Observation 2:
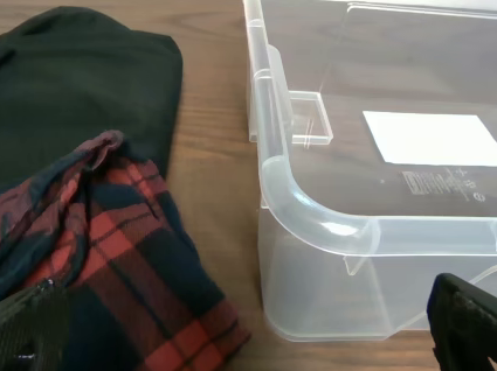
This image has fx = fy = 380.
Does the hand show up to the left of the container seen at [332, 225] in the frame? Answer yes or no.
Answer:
Yes.
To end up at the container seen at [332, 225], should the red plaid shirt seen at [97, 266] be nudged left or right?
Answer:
right
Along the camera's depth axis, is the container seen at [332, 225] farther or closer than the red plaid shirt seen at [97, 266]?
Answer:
closer
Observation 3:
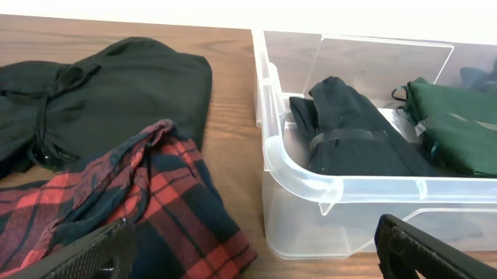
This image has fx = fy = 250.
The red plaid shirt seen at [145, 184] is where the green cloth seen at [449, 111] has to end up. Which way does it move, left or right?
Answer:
left
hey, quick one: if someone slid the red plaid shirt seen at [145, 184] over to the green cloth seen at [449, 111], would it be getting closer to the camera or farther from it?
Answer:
farther
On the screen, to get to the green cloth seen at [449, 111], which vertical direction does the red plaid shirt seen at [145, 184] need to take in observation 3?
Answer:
up
